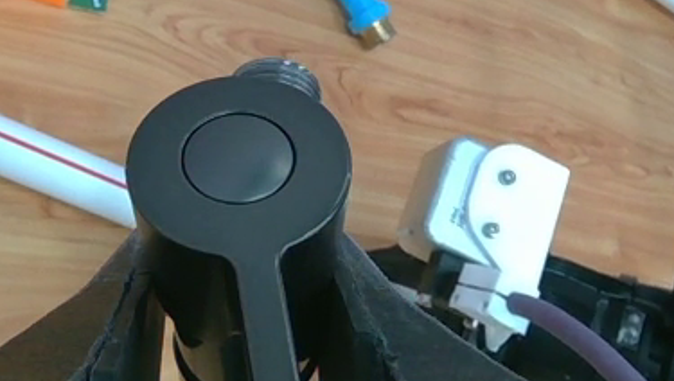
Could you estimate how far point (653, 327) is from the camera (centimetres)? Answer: 30.6 centimetres
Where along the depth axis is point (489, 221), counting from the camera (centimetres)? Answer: 26.1 centimetres
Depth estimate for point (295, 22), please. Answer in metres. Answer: 0.473 metres
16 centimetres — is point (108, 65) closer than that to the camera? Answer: no
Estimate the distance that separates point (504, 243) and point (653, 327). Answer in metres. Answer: 0.085 metres
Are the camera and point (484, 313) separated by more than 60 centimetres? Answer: no
